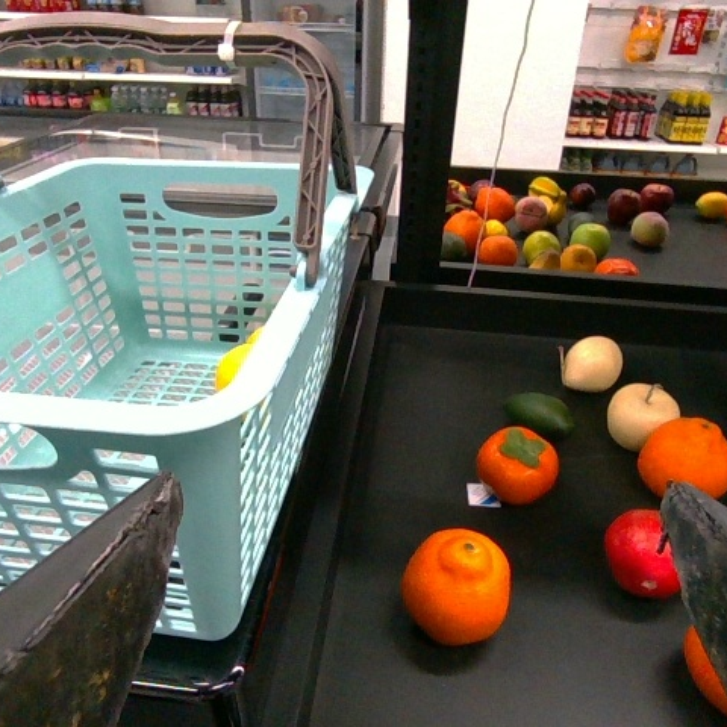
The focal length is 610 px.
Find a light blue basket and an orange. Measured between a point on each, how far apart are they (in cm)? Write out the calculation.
Light blue basket: at (62, 309), depth ≈ 50.4 cm
Orange: at (456, 574), depth ≈ 48.4 cm
Difference across the image ≈ 39.1 cm
Depth difference = 50.4 - 48.4 = 2.0 cm
Total distance = √(difference across the image² + depth difference²) = √(39.1² + 2.0²) = 39.2 cm
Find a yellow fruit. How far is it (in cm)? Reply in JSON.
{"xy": [712, 205], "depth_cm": 154.6}
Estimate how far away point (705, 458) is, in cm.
63.3
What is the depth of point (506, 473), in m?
0.64
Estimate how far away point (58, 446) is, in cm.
23.6
